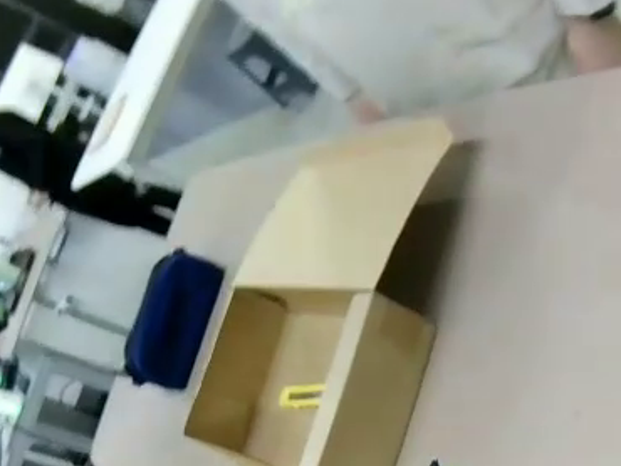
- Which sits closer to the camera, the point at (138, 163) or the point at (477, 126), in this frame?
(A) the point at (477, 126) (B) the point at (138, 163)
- (A)
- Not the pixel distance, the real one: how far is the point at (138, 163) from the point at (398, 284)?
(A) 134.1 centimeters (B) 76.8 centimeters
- (A)
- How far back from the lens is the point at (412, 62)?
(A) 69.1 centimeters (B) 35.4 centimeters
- (A)
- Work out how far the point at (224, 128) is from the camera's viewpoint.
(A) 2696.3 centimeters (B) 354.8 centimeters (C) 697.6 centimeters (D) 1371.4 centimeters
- (B)
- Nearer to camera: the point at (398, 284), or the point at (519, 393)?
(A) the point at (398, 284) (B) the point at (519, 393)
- (B)
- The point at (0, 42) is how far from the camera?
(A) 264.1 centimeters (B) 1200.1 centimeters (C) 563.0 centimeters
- (C)
